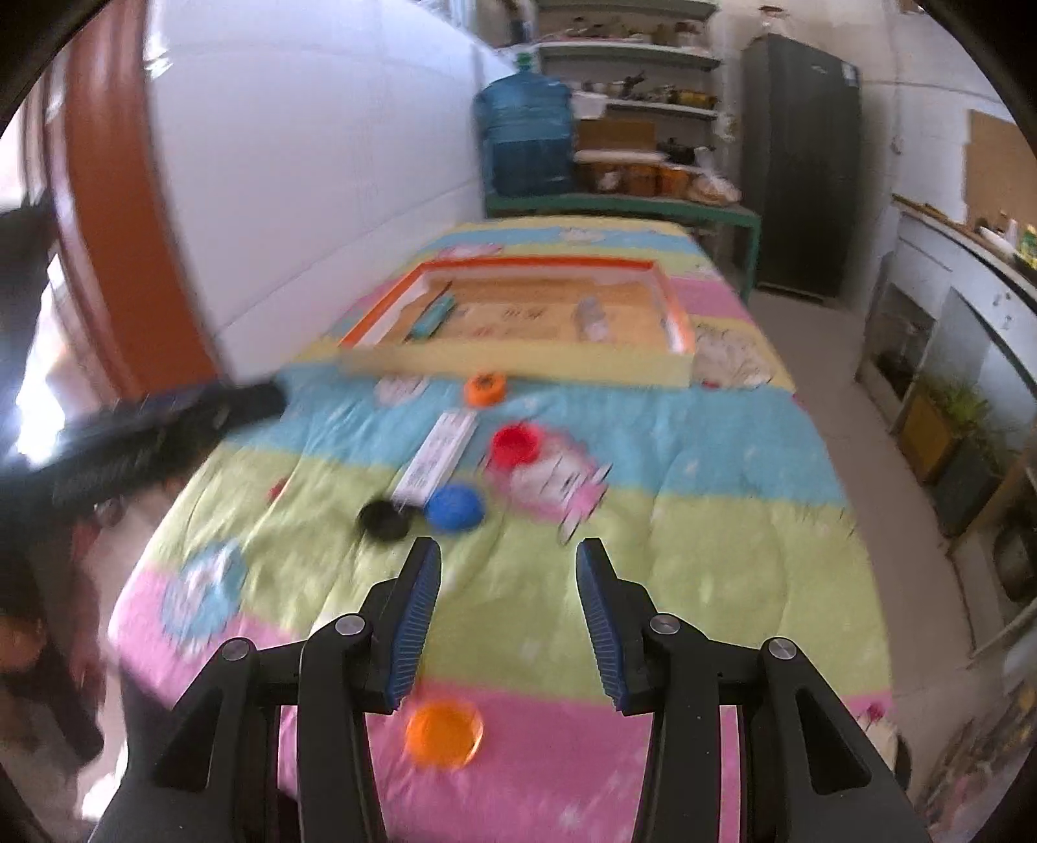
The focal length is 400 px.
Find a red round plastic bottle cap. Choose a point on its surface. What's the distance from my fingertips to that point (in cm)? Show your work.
Where the fingertips would meet: pixel (514, 554), depth: about 12.9 cm
Red round plastic bottle cap: pixel (516, 443), depth: about 26.0 cm
Forward = object depth - fingertip depth = 26.0 - 12.9 = 13.1 cm
Right of the fingertips: about 0.2 cm
Down from the fingertips: about -3.7 cm
Distance = sqrt(forward^2 + right^2 + down^2) = sqrt(13.1^2 + 0.2^2 + (-3.7)^2) = 13.6 cm
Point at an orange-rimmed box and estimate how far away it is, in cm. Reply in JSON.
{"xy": [372, 346], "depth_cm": 31.5}
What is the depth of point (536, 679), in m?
0.15
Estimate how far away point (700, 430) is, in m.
0.26
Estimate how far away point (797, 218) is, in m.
1.40
